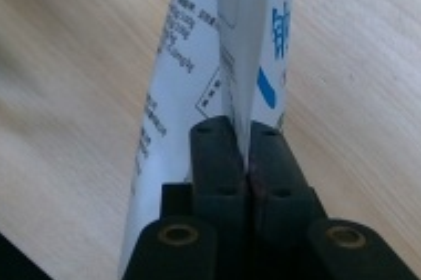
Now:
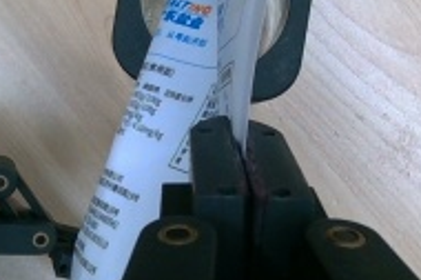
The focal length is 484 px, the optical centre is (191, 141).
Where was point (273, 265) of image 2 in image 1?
on the gripper
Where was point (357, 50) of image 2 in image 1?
out of view
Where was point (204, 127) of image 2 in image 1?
on the gripper
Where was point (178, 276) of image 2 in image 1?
on the gripper
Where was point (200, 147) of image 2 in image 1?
on the gripper
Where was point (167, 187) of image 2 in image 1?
on the gripper
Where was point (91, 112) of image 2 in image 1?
out of view
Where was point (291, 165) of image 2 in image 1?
on the gripper
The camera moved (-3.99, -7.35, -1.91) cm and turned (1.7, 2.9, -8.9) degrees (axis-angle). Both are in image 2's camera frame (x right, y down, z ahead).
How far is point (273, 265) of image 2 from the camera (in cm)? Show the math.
In image 1: it moves with the camera, so can't triangulate
Estimated depth ≈ 8.1 cm
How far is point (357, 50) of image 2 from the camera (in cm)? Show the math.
In image 1: out of view, so can't triangulate
Estimated depth ≈ 26.8 cm
